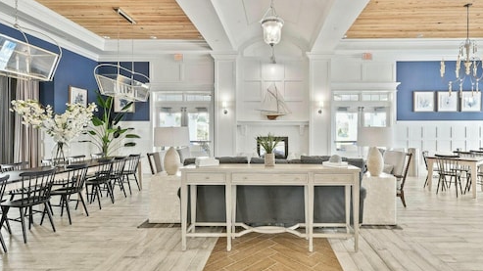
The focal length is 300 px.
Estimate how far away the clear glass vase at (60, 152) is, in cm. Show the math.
Edges: (60, 141), (60, 166)
Physical span ≈ 38.0 cm
Span in pixels = 166 − 141 = 25 px
Distance = focal length × physical span ÷ span in pixels = 300 × 38.0 ÷ 25 = 456.0 cm
